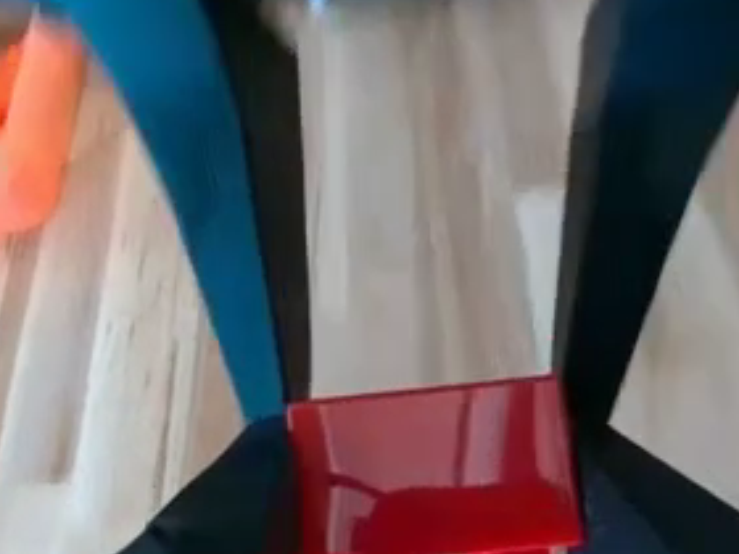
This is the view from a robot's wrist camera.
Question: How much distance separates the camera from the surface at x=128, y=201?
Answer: 49 centimetres

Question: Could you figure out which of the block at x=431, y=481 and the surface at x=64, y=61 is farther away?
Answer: the surface at x=64, y=61

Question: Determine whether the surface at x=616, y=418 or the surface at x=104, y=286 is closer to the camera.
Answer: the surface at x=616, y=418

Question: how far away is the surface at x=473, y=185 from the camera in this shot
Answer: 45 centimetres

